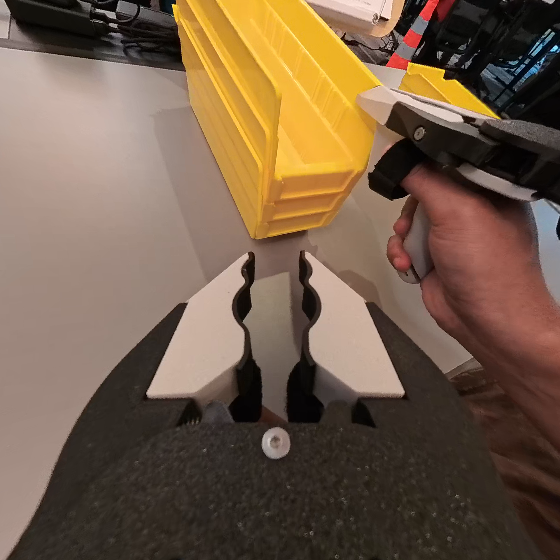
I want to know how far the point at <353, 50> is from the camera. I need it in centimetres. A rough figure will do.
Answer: Depth: 268 cm.
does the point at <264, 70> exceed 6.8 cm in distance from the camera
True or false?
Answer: true
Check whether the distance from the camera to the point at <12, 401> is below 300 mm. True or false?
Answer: true
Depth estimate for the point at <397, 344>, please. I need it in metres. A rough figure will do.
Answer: Roughly 0.08 m from the viewpoint.
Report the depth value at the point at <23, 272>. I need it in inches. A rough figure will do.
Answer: Close to 8 in.
